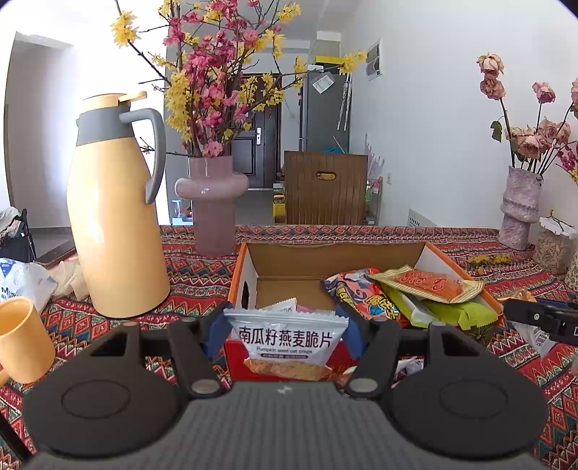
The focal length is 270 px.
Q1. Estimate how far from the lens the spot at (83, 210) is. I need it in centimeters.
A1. Roughly 27.1 cm from the viewpoint.

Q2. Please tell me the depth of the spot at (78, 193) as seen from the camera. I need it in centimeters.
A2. I'd say 26.4 cm.

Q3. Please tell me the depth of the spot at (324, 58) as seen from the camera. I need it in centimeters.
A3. It's roughly 268.2 cm from the lens.

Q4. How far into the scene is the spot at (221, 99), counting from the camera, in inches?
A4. Close to 14.9 in.

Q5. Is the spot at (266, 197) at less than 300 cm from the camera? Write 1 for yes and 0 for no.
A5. 0

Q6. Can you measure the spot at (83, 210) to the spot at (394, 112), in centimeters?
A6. Around 201.1 cm.

